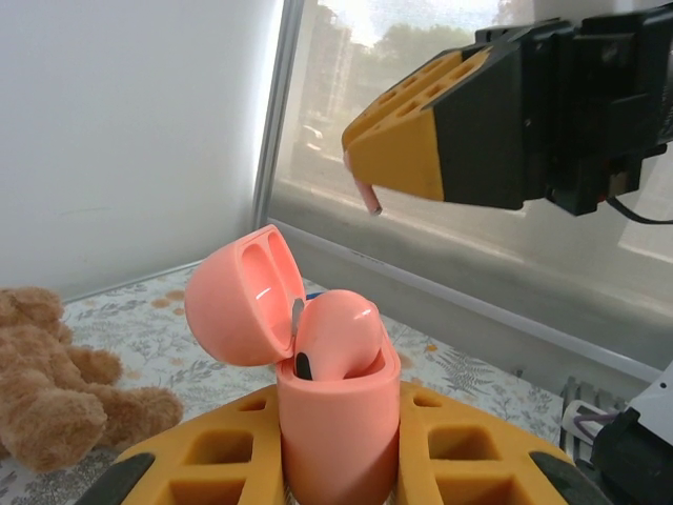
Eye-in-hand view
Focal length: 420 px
* **true distance the point at column 124, row 386 to the point at column 515, row 279 (centimeters):** 69
* **the point at column 409, row 430 or the point at column 123, row 26 nearer camera:** point at column 409, row 430
* **the salmon-pink charging case at column 337, row 410 camera range (centimeters):** 6
* **the point at column 99, row 113 camera depth (centimeters):** 63
* **the point at column 124, row 386 z distance from camera (centimeters):** 51
* **the point at column 515, row 279 vs the point at column 525, row 440 farther:** point at column 515, row 279
* **the point at column 127, row 331 z distance from camera (centimeters):** 61
